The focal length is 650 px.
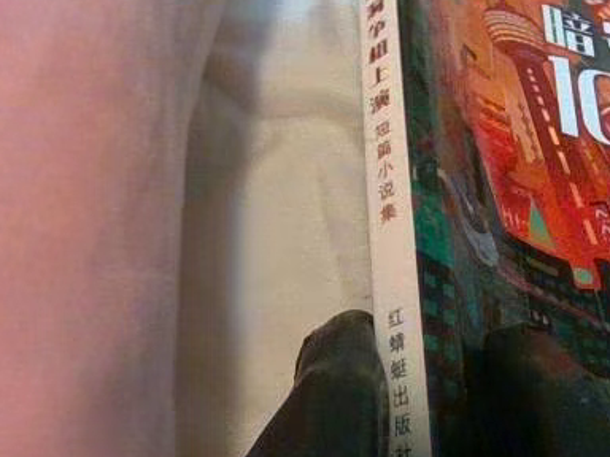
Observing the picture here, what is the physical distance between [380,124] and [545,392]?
5.4cm

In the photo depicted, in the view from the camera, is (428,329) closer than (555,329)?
Yes

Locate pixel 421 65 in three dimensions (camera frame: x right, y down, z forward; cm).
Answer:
(2.0, -2.8, 11.2)

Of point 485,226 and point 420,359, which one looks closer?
point 420,359

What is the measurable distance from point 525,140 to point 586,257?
29mm

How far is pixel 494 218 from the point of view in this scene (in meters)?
0.12

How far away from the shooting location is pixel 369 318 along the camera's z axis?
0.319ft

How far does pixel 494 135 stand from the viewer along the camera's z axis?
135 millimetres

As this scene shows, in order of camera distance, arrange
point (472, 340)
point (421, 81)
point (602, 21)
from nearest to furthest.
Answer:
1. point (472, 340)
2. point (421, 81)
3. point (602, 21)

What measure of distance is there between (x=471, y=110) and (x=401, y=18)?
29 millimetres

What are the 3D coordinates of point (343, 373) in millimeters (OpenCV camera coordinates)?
(5, 18, 77)

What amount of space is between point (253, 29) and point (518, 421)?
16.4 centimetres

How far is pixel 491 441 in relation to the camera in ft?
0.26

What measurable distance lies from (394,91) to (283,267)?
0.219 feet

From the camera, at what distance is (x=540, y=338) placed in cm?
8.5

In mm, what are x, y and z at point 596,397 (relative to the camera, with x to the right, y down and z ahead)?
(34, 19, 70)

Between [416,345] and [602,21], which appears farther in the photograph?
[602,21]

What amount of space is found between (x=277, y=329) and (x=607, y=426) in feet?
0.32

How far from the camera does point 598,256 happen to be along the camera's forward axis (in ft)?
0.41

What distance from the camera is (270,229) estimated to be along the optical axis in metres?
0.17

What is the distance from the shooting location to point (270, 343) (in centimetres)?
15.0

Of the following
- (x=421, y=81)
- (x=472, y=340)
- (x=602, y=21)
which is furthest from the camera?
(x=602, y=21)

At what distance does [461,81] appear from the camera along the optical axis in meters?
0.13
